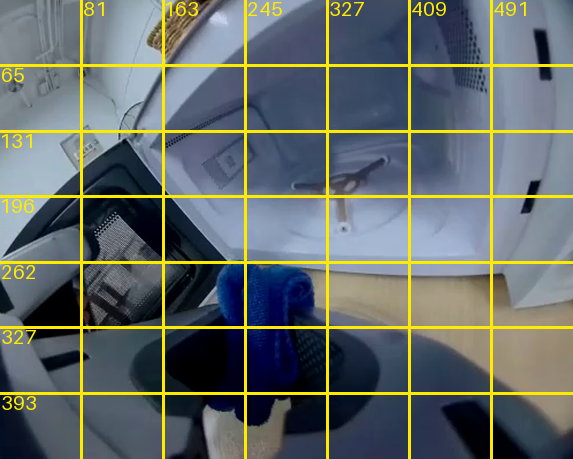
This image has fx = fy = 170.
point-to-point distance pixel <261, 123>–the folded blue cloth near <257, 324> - 37.9 cm
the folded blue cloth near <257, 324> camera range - 8.9 cm
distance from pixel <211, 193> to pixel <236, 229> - 7.0 cm
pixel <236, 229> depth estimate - 26.1 cm
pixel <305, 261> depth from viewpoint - 20.0 cm
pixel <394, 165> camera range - 24.6 cm
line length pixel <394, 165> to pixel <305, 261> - 20.4 cm
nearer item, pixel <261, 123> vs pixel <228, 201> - pixel <228, 201>
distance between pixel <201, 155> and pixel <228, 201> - 8.6 cm
